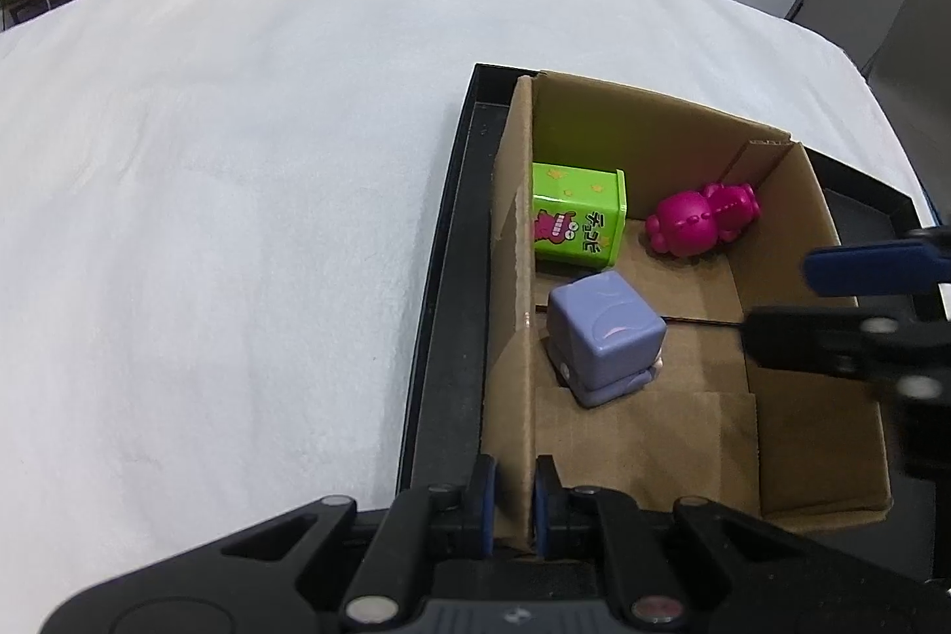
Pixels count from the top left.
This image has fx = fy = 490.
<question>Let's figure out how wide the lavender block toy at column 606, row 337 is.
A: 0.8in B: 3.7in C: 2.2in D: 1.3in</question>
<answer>C</answer>
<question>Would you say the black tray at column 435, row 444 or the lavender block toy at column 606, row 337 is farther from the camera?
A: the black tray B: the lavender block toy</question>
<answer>A</answer>
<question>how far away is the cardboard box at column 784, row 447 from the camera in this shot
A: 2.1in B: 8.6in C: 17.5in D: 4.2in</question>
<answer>B</answer>
